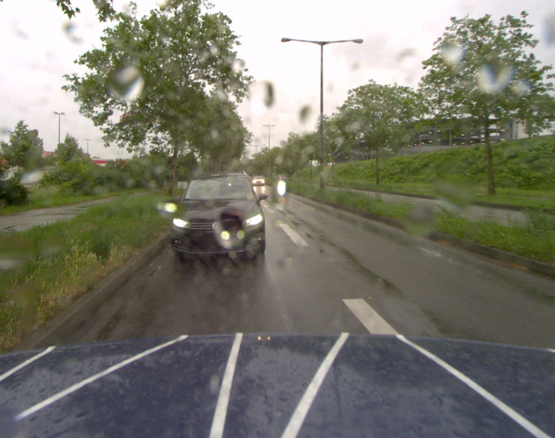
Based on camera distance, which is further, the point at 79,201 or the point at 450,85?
the point at 450,85

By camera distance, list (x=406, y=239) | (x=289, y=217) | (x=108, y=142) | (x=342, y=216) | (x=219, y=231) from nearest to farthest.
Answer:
(x=219, y=231) < (x=406, y=239) < (x=289, y=217) < (x=342, y=216) < (x=108, y=142)

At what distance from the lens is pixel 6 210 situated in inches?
504

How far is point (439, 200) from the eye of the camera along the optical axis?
20693 mm

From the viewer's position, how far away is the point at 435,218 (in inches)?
387

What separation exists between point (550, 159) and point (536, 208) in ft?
75.0

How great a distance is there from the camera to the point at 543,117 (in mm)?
19439

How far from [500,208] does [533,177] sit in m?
18.3

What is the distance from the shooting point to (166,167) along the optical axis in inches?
1521

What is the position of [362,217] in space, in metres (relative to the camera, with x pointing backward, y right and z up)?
(-11.56, 2.90, 0.09)

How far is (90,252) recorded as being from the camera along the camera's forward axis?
4.88 meters

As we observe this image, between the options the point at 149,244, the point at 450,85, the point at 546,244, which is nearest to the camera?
the point at 546,244

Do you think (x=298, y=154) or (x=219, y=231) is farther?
(x=298, y=154)

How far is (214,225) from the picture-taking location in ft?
17.7

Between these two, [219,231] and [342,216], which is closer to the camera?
[219,231]

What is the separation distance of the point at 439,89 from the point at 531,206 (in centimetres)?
983

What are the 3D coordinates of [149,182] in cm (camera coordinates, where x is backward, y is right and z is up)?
(-3448, -1497, 417)

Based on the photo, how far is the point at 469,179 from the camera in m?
37.7

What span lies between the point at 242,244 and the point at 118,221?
6.57 m

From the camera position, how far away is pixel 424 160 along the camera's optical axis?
55.1 m

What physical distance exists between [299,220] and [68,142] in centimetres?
3211

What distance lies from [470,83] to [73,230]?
816 inches

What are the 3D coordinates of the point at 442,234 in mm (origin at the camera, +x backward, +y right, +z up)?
(-7603, 3596, -302)
